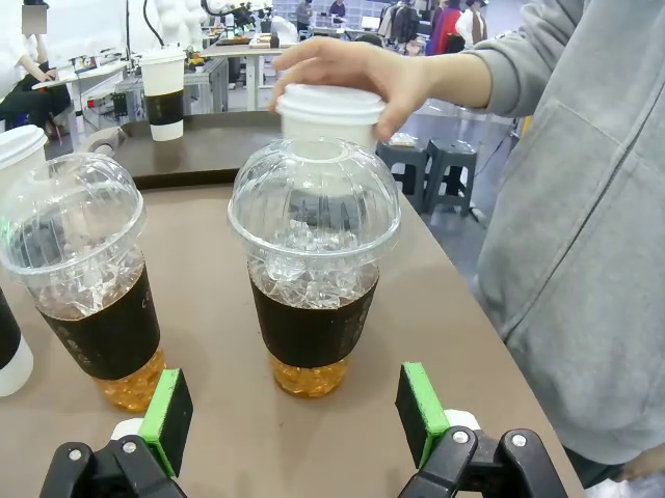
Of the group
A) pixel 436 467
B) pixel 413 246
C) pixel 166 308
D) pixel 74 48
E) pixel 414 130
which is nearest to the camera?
pixel 436 467

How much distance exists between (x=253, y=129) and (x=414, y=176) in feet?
5.362

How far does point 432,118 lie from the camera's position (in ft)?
13.488

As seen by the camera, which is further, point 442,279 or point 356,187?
point 442,279

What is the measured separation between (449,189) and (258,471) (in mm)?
2411

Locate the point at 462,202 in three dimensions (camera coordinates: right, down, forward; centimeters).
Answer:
(80.9, -34.8, 223.5)

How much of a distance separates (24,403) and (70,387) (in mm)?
49

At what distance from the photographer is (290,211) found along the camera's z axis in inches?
6.69

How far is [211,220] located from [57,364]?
251mm

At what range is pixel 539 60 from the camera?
34.1 centimetres

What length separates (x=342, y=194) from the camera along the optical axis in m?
0.169

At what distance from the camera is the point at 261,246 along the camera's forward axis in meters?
0.170

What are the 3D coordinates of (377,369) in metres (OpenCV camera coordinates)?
(0.036, 0.089, 0.290)

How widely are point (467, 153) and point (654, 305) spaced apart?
2.063m

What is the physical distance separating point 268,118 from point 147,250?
0.443 m

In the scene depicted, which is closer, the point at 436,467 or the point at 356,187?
the point at 436,467

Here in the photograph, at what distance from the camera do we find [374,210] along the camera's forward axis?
174 millimetres

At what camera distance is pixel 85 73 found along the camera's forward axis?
171.7 centimetres

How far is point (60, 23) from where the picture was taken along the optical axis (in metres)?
1.460

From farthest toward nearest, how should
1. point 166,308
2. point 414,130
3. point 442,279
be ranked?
point 414,130 → point 442,279 → point 166,308

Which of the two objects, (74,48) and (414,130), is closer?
(74,48)

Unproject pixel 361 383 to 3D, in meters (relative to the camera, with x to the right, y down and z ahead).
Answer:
(0.022, 0.096, 0.279)

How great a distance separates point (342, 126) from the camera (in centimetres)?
28.5
